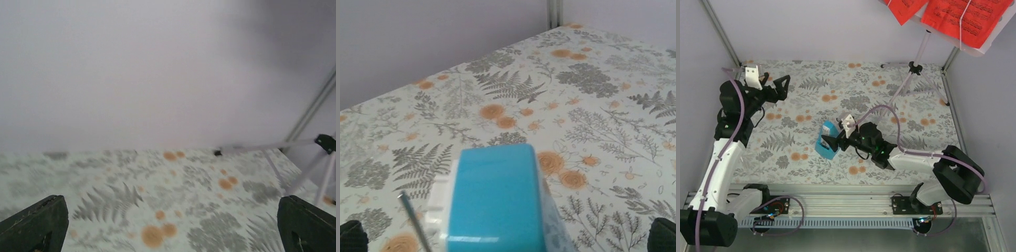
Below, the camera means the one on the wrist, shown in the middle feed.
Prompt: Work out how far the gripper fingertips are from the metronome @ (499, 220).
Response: 1.0in.

